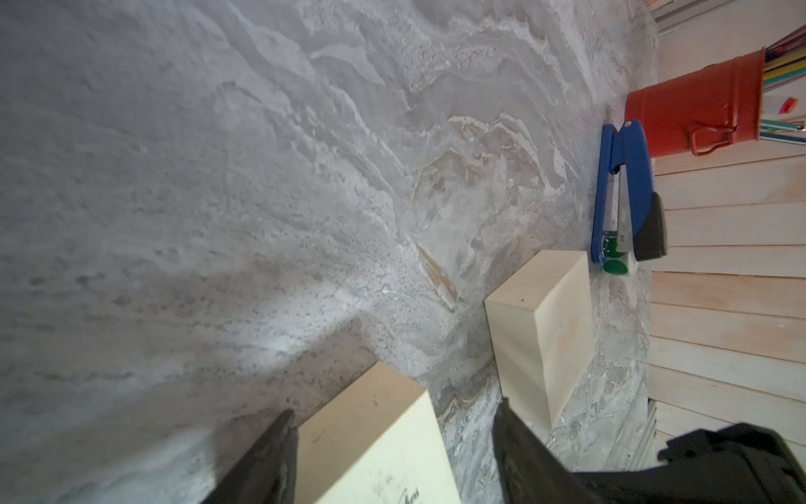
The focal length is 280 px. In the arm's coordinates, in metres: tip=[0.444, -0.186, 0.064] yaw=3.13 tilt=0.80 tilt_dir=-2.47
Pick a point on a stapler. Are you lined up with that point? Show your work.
Stapler: pixel (636, 238)
Spot straight below the gripper: (335, 374)
Offset right in the image: about 0.328 m
Offset up in the image: about 0.069 m
Image right, in the arm's axes = (cos(yaw), sin(yaw)) = (cos(3.13), sin(3.13)) = (-1.000, 0.012)
Image up, in the arm's axes = (-sin(yaw), cos(yaw)) = (-0.012, -1.000)
Move = offset right * image right + offset up * image up = 0.328 * (-1.000, 0.012) + 0.069 * (-0.012, -1.000) = (-0.329, -0.065) m
Goal = tip + move = (0.444, -0.186) + (-0.329, -0.065) = (0.115, -0.251) m
Length of the move = sqrt((-0.329)^2 + (-0.065)^2) = 0.335 m
Lined up (within 0.02 m)? 0.335 >= 0.02, so no
